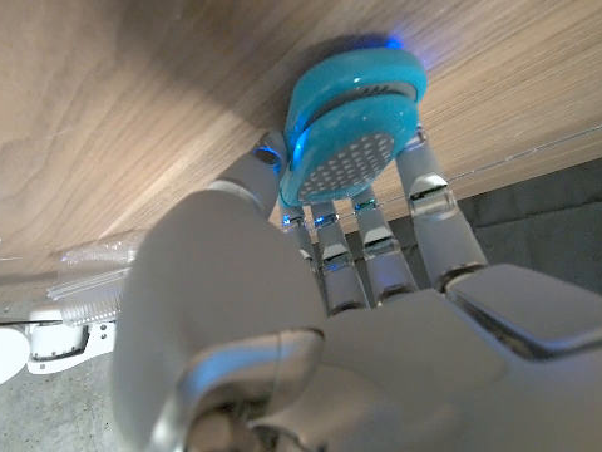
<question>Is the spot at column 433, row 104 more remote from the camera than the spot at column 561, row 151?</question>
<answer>No.</answer>
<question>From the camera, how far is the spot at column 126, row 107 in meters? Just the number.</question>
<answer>0.106</answer>
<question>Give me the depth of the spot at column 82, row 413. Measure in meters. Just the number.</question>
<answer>0.646</answer>
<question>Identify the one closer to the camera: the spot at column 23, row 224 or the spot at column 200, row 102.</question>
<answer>spot at column 200, row 102</answer>
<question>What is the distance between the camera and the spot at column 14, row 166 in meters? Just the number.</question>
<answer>0.121</answer>
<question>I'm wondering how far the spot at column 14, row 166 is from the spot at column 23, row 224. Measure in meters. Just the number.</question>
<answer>0.099</answer>
